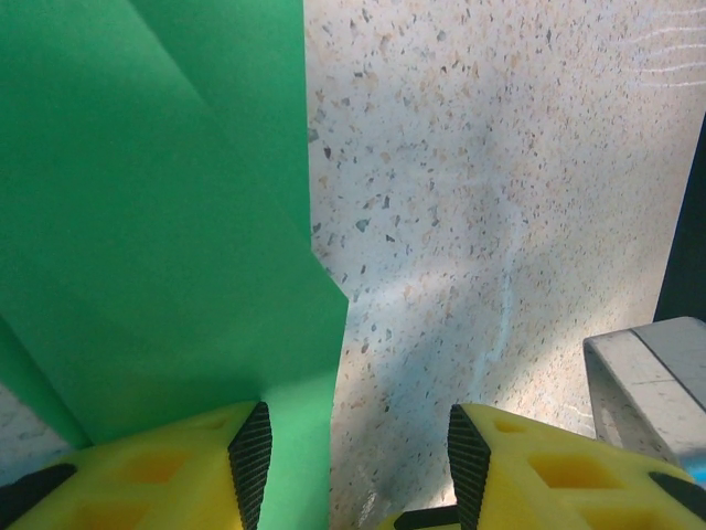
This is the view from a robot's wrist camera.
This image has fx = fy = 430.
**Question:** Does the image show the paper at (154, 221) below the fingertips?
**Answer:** Nope.

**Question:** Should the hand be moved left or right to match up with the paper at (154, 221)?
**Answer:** Left.

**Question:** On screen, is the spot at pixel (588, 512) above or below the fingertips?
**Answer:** Below.

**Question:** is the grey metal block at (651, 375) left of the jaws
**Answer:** Nope.

